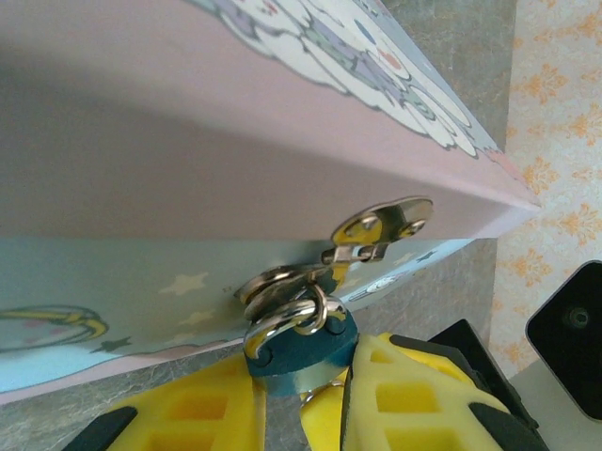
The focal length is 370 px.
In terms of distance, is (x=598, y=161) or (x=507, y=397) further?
(x=598, y=161)

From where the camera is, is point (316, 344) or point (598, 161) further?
point (598, 161)

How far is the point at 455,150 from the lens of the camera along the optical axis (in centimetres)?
7.9

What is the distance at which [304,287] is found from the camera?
7.4 centimetres

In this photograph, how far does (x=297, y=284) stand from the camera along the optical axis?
7.2 cm

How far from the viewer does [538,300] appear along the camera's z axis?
56.7cm

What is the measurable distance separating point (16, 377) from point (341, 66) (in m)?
0.080

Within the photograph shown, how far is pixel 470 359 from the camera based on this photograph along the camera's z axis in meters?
0.163

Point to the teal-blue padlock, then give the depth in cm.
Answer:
(303, 349), 7.9 cm

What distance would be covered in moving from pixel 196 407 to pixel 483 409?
0.053 metres

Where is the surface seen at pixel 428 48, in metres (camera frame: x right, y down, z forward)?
(0.123, -0.166, 0.341)

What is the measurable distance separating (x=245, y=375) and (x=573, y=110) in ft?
2.151

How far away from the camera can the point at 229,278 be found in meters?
0.065

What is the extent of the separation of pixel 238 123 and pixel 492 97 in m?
0.543

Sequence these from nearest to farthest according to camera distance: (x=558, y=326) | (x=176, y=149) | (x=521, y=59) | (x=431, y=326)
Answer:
(x=176, y=149) < (x=558, y=326) < (x=431, y=326) < (x=521, y=59)

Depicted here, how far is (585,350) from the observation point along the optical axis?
0.421 feet

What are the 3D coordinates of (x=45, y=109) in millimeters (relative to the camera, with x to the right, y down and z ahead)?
(-21, -10, 30)

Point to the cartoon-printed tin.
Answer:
(113, 283)

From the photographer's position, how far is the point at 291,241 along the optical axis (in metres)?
0.060
